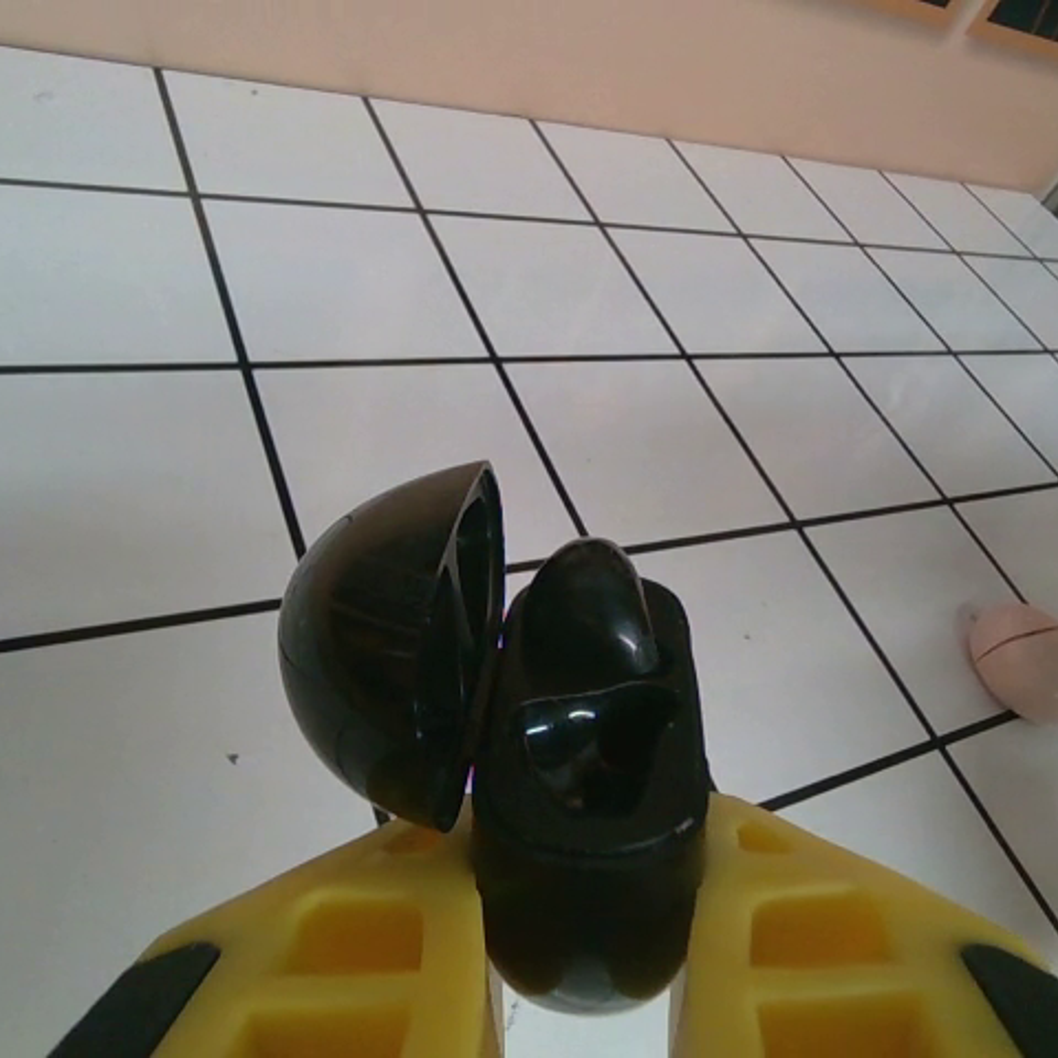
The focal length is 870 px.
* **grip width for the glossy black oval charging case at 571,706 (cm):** 4.6
